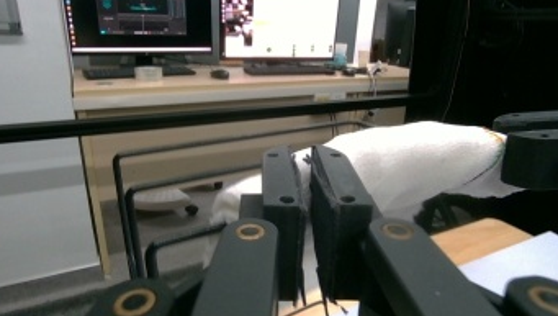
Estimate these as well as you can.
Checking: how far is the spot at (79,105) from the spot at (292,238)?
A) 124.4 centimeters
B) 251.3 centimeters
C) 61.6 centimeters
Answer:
A) 124.4 centimeters
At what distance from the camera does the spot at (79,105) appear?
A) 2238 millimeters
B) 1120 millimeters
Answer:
B) 1120 millimeters
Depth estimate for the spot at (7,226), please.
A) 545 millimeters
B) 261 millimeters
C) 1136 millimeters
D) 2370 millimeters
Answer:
C) 1136 millimeters
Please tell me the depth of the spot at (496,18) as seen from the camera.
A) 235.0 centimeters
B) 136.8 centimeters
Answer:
B) 136.8 centimeters
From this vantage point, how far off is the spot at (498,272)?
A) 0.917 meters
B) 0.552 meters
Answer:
B) 0.552 meters
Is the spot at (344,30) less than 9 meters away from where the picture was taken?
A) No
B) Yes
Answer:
B) Yes
